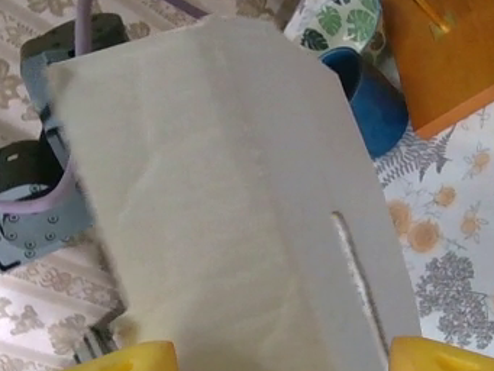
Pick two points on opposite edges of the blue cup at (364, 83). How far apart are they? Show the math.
Physical span ≈ 10.6 cm
Edges: (346, 47), (395, 143)
Apparent span = √((395 - 346)² + (143 - 47)²) = 108 px
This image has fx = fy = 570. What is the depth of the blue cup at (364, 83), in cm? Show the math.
Depth = focal length × physical span / apparent span = 570 × 10.6 / 108 = 55.9 cm
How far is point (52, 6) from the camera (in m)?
0.735
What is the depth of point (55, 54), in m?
0.339
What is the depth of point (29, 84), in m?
0.344
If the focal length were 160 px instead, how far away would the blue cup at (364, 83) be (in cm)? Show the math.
Depth = focal length × physical span / apparent span = 160 × 10.6 / 108 = 15.7 cm
